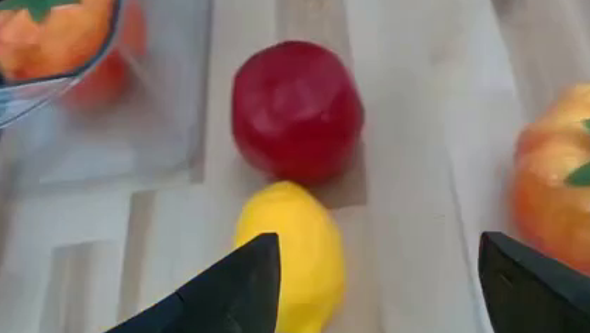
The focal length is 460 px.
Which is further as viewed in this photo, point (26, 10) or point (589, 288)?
point (26, 10)

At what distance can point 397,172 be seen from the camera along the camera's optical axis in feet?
0.785

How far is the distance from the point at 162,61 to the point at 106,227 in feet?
0.385

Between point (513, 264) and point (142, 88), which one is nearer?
point (513, 264)

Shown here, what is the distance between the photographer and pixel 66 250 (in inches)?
10.70

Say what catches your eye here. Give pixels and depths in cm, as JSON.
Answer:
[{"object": "red fruit", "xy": [297, 110], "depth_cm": 20.7}, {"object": "yellow lemon", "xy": [292, 258], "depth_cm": 19.0}]

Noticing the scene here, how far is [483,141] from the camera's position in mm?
234

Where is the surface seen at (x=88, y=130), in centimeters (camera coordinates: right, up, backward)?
(-13.2, 2.3, -30.8)

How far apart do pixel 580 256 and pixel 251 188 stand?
16.5 cm

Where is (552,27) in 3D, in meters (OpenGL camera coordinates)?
(0.149, 0.081, -0.253)

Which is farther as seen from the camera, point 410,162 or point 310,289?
point 410,162

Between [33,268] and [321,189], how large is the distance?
171 mm

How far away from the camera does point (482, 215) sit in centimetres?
21.8

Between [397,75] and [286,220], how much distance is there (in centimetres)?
12.1

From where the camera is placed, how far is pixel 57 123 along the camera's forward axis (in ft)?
1.045

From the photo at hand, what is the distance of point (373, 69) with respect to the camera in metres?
0.272

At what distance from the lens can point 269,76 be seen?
213 mm

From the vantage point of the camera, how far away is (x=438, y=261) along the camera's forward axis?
214mm
